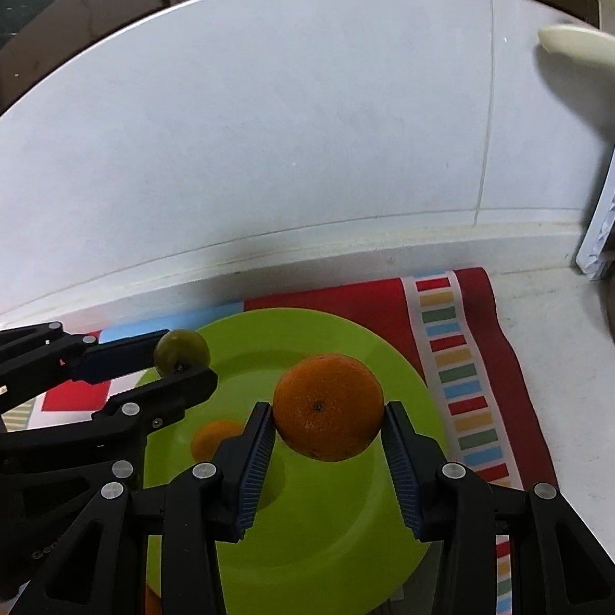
Prompt: Should a planner that only sees the left half of the picture be able to grasp the green fruit at column 180, row 349?
Response: yes

Prompt: Which way, right or left, should the robot turn its wrist to bring the green fruit at column 180, row 349 to the middle of the picture?
Response: left

Prompt: From the viewpoint of someone looking back toward the camera, is the smaller orange at column 212, row 434 right of the large orange at column 327, row 403?
Response: yes

Prompt: Would the large orange at column 327, row 403 lead if the large orange at column 327, row 403 and the smaller orange at column 212, row 434 got reeled in toward the camera together?
Response: yes

Prompt: When passing the smaller orange at column 212, row 434 over to the large orange at column 327, row 403, does the object travel rightward in the photo?
Response: yes

Prompt: Suppose a lens blur is added that grows stronger with distance from the camera. Which of the large orange at column 327, row 403 or the smaller orange at column 212, row 434 would be more blurred?
Response: the smaller orange

